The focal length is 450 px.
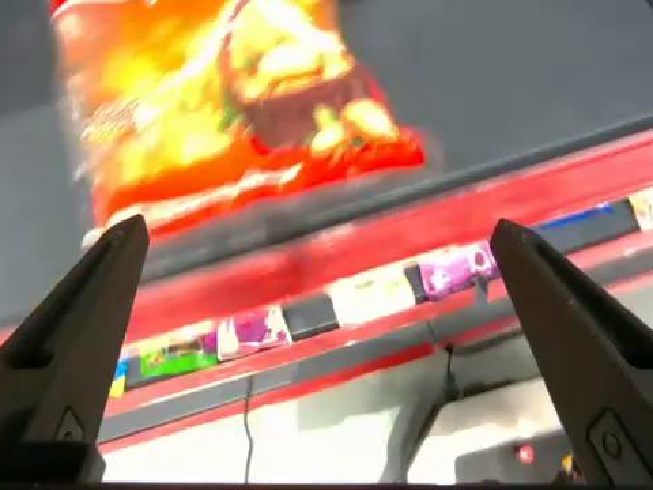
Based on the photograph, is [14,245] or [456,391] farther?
[456,391]

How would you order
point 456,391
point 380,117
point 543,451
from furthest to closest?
point 456,391 → point 543,451 → point 380,117

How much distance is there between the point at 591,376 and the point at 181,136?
0.18 m

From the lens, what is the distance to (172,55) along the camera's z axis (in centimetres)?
19.8

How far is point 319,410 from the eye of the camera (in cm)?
101.6

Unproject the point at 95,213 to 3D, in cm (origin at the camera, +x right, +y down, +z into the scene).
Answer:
(-12.3, -1.7, 23.2)

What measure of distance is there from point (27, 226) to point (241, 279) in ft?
0.41

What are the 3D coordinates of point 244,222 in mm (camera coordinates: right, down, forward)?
(-43, -11, 231)

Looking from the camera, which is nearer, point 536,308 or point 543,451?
point 536,308

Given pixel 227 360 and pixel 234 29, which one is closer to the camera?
pixel 234 29

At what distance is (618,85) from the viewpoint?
25.8 cm

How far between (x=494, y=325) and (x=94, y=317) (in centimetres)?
103.5

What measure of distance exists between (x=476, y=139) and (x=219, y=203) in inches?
5.51

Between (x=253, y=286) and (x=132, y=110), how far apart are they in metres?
0.11

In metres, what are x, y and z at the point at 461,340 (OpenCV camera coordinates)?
(0.295, 0.213, 1.010)

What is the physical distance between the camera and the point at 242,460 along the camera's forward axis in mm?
986

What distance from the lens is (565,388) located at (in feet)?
0.33

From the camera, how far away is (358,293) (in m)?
0.62

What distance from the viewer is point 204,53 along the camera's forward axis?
0.640 ft

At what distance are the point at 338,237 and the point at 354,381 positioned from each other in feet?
2.82

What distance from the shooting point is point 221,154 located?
0.691 ft

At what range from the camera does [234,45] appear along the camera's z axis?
193mm

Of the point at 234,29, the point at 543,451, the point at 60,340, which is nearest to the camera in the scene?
the point at 60,340
